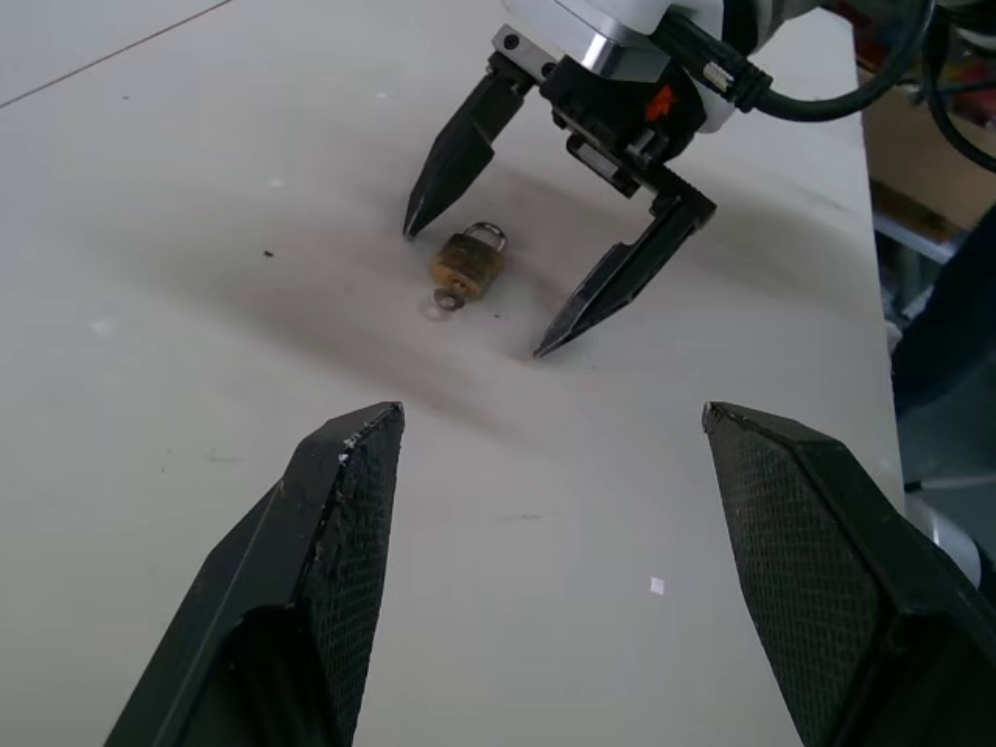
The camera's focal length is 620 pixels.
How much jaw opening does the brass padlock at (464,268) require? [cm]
~2.3 centimeters
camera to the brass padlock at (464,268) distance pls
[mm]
~235 millimeters
